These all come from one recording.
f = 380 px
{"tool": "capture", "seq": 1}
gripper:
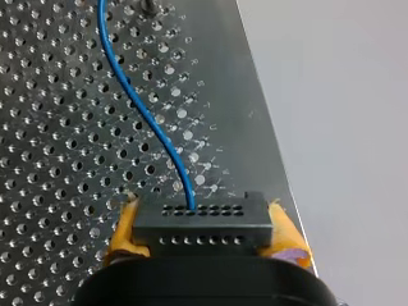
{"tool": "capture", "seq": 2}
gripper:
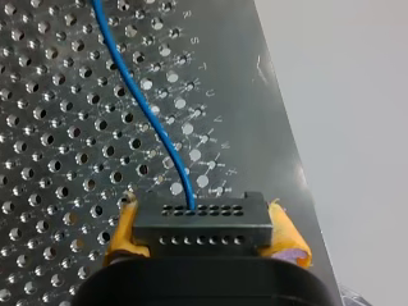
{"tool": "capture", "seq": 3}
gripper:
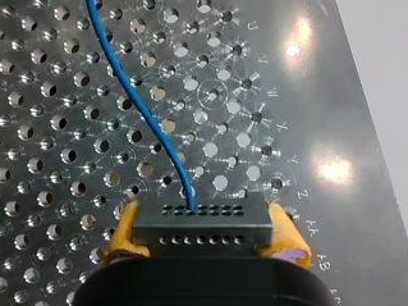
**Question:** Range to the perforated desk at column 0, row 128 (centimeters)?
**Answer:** 22.3 cm.

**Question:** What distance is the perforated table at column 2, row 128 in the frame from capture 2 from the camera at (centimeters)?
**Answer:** 27.7 cm.

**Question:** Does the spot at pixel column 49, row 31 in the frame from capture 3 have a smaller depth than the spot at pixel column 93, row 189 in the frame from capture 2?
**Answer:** Yes.

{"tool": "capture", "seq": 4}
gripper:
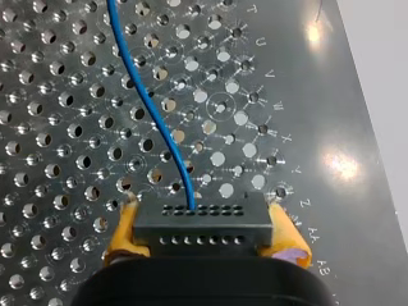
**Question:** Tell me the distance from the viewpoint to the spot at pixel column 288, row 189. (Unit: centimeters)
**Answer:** 23.0 cm.

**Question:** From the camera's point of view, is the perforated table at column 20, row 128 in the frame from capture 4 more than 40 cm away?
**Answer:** No.

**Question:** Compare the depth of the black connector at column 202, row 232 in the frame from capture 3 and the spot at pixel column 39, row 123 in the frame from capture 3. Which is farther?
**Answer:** The spot at pixel column 39, row 123 in the frame from capture 3.

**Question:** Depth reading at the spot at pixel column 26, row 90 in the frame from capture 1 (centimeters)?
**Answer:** 33.7 cm.

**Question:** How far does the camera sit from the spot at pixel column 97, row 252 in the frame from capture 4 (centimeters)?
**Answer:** 23.2 cm.

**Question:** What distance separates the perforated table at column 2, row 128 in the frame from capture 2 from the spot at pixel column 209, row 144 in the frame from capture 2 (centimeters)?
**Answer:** 15.0 cm.

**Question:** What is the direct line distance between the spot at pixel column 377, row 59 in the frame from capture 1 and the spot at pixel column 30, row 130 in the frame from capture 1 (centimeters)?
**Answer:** 30.6 cm.

